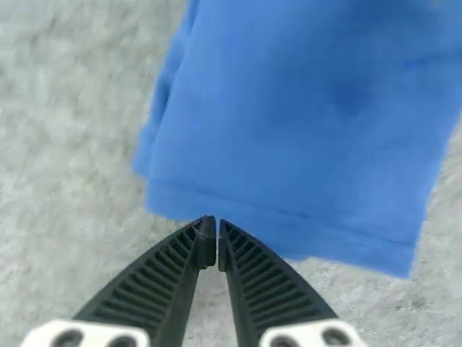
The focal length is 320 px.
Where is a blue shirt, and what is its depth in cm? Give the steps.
Pixel: (310, 123)
Opposite edges: (155, 91), (448, 141)
Span in the image = sqrt((448 - 155)^2 + (141 - 91)^2) = 297 px
True span: about 15.8 cm
Distance = focal length * true span / span in the image = 320 * 15.8 / 297 = 17.0 cm
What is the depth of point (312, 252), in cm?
17.6
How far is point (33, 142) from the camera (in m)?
0.23
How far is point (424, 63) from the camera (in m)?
0.17
